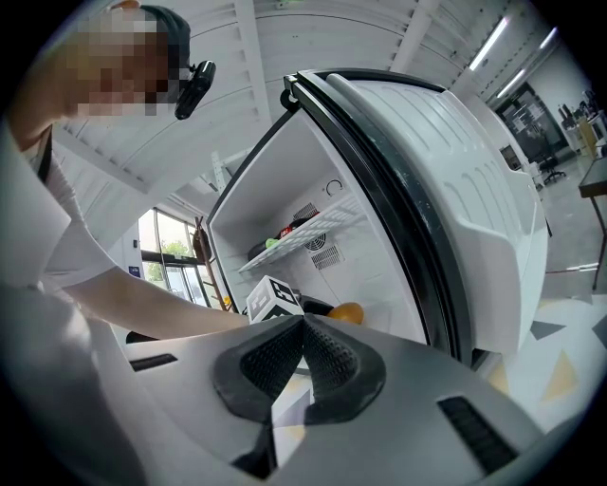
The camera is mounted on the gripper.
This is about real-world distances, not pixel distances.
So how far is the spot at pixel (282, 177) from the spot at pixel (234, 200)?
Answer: 12.9 cm
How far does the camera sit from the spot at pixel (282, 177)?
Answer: 32.0 cm
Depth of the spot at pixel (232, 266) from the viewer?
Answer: 37.4 cm
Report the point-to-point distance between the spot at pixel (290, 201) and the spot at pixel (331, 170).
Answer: 15.8 cm
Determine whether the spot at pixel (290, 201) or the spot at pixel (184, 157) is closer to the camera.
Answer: the spot at pixel (290, 201)
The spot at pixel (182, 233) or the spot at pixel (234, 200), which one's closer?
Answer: the spot at pixel (234, 200)
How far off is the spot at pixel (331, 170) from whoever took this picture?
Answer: 36.0 cm
